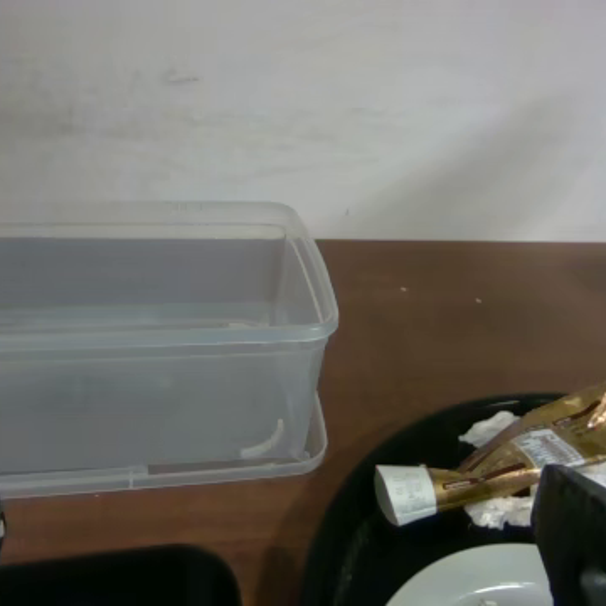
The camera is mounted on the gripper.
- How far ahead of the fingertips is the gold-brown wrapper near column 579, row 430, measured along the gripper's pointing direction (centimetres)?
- About 16.8 cm
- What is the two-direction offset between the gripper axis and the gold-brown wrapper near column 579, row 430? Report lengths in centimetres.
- Right 17.0 cm, down 12.2 cm
